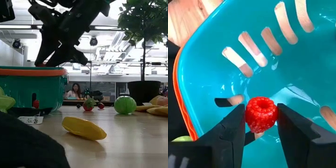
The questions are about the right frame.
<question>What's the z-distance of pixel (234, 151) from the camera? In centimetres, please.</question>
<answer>6.6 centimetres.</answer>
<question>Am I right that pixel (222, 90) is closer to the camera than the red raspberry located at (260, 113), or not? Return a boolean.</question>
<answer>False</answer>
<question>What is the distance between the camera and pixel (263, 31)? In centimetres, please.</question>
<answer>19.0 centimetres.</answer>
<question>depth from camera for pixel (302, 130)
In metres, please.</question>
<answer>0.066 metres.</answer>
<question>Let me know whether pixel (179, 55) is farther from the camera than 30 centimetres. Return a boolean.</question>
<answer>False</answer>
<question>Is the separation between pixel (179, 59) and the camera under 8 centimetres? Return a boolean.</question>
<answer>False</answer>
